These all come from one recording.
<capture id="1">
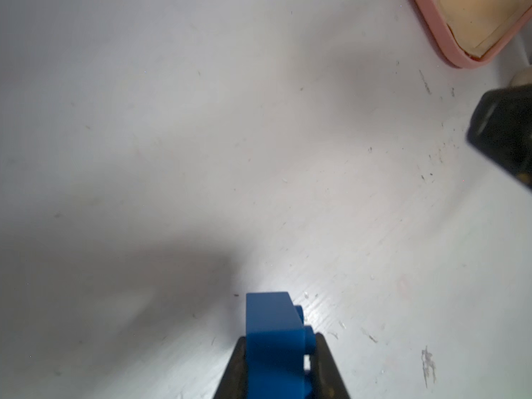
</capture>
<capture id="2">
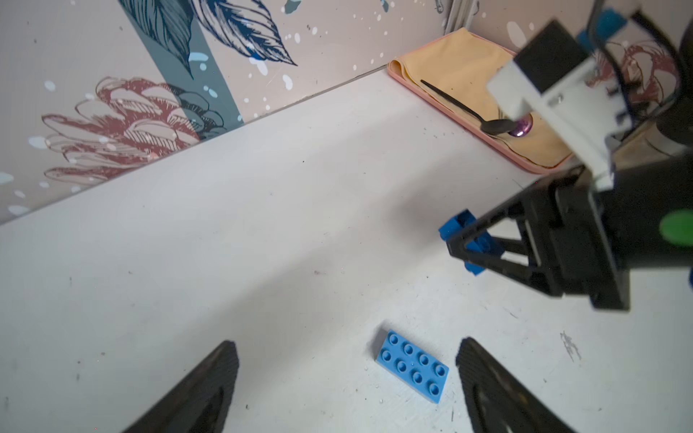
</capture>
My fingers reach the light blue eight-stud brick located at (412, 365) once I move 0.064 metres to the right, 0.139 metres down and 0.083 metres forward.
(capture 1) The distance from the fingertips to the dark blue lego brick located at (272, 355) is 0.016 metres.
